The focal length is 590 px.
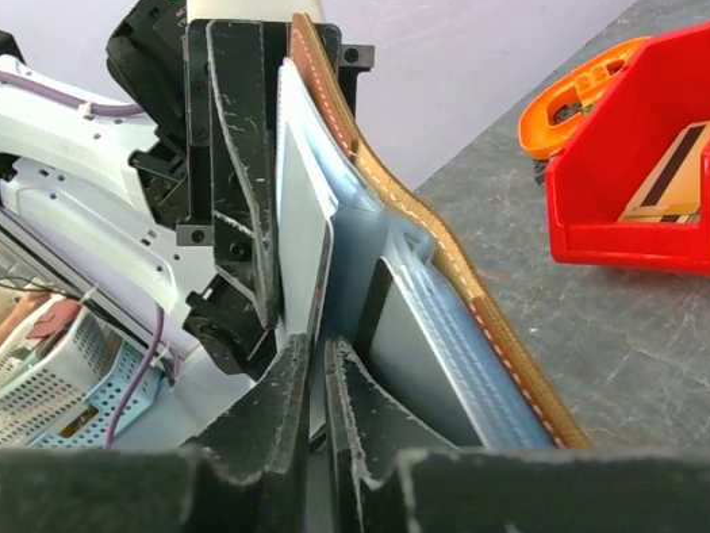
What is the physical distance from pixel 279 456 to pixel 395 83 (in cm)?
76.4

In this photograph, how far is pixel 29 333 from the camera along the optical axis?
0.925 metres

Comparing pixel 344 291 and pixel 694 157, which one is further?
pixel 694 157

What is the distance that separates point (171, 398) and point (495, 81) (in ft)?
2.079

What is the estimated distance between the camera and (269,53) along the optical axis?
22.3 cm

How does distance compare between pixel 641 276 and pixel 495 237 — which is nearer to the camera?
pixel 641 276

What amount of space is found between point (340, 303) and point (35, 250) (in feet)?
2.602

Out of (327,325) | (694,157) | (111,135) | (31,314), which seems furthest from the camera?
(31,314)

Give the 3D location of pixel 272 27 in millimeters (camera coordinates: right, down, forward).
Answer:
(-32, -92, 226)

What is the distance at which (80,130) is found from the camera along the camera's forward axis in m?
0.391

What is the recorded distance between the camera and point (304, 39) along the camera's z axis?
0.504ft

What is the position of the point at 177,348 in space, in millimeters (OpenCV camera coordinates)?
(-277, 128, 896)

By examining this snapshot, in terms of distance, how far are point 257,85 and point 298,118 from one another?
3.19 inches

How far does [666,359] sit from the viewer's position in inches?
13.48

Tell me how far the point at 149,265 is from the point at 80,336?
0.381 m

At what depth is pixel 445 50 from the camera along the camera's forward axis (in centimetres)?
77.9

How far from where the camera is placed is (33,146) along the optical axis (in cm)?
41.9

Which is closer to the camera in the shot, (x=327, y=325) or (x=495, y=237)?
(x=327, y=325)

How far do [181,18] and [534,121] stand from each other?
0.415 meters

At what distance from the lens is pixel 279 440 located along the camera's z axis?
81 millimetres

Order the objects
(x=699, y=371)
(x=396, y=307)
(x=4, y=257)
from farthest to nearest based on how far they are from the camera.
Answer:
(x=4, y=257) > (x=699, y=371) > (x=396, y=307)

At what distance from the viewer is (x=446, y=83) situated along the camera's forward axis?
2.611ft

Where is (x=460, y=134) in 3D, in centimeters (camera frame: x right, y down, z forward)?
(14.6, -18.3, 82.6)
